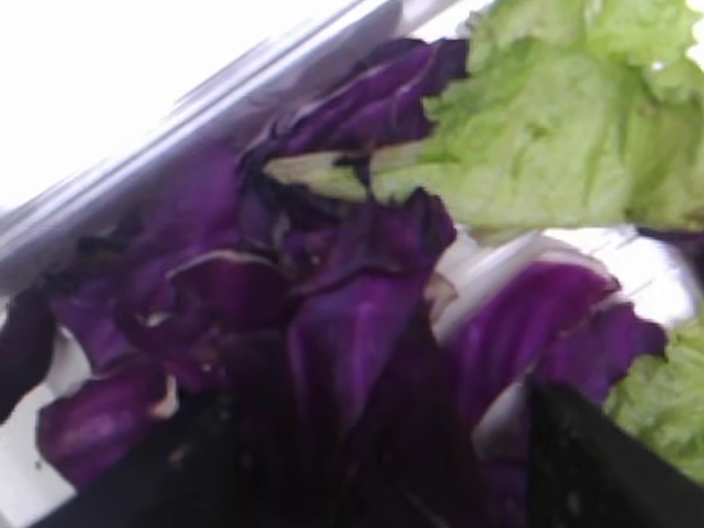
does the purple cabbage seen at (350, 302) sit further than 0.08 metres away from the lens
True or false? True.
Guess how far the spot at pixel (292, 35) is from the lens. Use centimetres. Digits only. 12.5
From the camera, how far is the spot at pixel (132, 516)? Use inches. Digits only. 3.1
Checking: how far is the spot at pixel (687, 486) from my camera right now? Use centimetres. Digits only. 8.3
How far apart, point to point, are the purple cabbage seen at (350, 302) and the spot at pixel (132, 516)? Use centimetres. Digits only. 4.7
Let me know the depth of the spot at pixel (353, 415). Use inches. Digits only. 4.5
